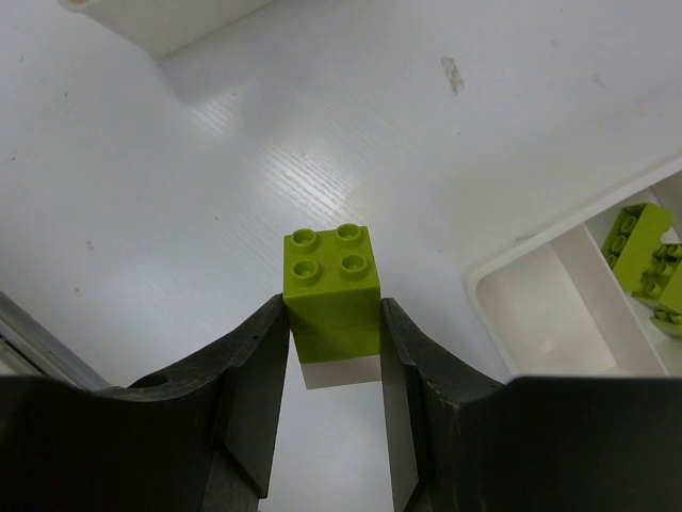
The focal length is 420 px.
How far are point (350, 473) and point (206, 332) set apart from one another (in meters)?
0.168

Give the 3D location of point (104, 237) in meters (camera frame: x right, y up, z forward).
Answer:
(-0.212, 0.013, 0.357)

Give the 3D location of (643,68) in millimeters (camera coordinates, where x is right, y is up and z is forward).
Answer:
(232, 146, 327)

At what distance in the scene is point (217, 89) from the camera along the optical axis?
0.350 meters

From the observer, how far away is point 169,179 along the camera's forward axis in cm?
35.3

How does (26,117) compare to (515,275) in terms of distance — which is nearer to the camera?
(515,275)

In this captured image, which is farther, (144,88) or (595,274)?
(144,88)

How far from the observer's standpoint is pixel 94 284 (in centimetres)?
35.9

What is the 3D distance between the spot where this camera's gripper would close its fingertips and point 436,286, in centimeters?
20.5

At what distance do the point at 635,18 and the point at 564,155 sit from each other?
120 mm

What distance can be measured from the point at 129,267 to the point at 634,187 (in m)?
0.377

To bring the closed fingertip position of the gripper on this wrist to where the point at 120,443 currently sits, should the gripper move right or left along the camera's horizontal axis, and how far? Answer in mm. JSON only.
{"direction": "left", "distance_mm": 21}

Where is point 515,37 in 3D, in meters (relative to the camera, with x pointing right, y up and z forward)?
(0.133, 0.173, 0.334)

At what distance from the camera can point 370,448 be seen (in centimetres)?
34.4

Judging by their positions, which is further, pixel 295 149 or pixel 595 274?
pixel 295 149

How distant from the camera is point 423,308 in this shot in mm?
340

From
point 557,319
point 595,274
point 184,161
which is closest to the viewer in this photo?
point 595,274

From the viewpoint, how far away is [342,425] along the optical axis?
0.345 meters

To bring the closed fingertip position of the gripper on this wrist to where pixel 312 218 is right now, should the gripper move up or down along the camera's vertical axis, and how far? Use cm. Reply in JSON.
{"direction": "up", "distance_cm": 4.8}

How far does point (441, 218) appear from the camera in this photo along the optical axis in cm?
33.9

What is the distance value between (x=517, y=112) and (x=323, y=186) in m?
0.167

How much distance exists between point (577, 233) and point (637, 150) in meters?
0.112

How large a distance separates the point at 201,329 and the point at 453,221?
8.96 inches

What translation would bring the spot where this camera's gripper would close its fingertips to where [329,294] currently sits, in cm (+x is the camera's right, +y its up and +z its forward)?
(-0.1, 0.6, -1.4)

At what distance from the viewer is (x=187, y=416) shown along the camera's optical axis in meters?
0.058

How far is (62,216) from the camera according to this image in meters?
0.360

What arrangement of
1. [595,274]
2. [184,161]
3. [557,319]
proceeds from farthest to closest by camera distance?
[184,161], [557,319], [595,274]
